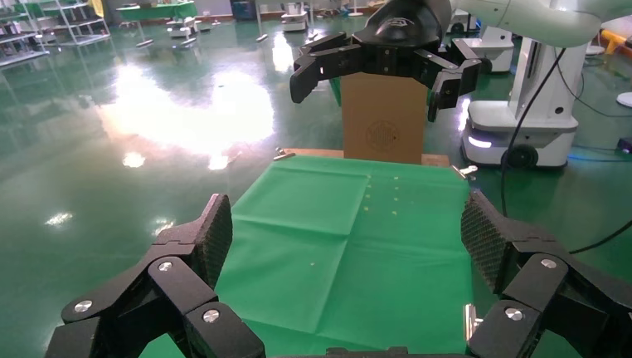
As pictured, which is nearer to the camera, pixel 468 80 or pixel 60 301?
pixel 468 80

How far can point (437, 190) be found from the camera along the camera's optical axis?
0.996 m

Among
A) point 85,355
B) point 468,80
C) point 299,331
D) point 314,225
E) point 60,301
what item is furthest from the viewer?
point 60,301

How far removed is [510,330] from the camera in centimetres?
7.8

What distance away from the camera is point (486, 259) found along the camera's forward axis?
130 millimetres

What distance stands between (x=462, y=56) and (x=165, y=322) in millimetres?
261

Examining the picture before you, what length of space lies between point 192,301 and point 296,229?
0.765 meters

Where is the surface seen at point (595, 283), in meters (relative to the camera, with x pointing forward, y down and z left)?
(0.095, 0.028, -0.075)

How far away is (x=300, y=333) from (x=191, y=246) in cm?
56.6

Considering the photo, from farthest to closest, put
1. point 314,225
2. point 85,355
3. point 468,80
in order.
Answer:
point 314,225 > point 468,80 > point 85,355

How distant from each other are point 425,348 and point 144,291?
0.606 meters

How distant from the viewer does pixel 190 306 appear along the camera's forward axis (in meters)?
0.091

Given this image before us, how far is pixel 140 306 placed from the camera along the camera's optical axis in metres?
0.098

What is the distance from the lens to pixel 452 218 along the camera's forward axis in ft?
2.953

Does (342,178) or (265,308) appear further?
(342,178)

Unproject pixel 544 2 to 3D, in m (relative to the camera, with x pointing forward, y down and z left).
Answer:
(0.468, -0.232, -0.300)

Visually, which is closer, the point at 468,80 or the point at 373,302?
the point at 468,80

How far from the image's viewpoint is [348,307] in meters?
0.671

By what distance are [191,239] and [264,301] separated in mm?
599

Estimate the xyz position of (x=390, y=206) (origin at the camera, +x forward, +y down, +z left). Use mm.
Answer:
(933, 71, -193)

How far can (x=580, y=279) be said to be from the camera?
9.9cm

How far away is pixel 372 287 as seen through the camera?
2.334 feet

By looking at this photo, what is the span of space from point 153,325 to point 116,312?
0.012 metres
